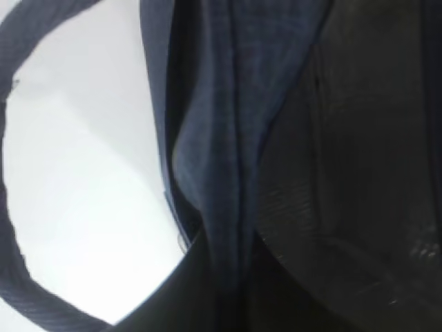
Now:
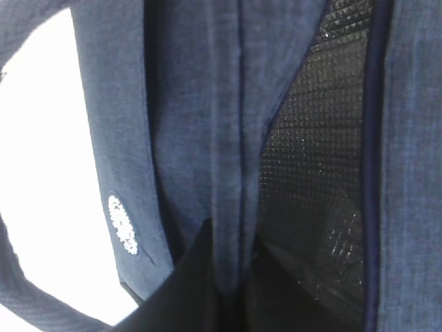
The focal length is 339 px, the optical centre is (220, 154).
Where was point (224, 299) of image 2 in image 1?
on the gripper
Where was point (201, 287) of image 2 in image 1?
on the gripper
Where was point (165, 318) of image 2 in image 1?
on the gripper
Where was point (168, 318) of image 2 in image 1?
on the gripper
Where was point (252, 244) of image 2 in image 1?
on the gripper
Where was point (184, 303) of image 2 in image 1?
on the gripper
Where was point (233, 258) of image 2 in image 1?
on the gripper
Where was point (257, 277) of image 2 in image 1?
on the gripper
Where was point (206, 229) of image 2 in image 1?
on the gripper
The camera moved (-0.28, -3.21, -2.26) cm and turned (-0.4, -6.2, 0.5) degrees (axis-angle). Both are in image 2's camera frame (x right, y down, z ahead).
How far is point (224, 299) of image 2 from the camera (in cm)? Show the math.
In image 1: it moves with the camera, so can't triangulate
Estimated depth ≈ 9.4 cm
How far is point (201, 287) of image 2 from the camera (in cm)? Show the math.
In image 1: it moves with the camera, so can't triangulate
Estimated depth ≈ 7.7 cm
